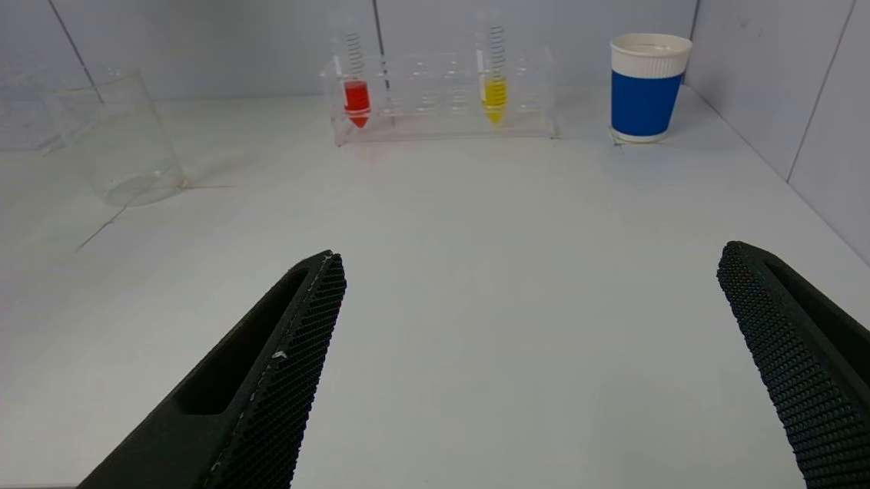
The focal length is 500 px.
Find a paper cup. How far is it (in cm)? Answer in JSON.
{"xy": [648, 54], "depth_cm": 45.4}
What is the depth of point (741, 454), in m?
0.233
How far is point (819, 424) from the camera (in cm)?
8.4
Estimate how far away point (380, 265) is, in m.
0.363
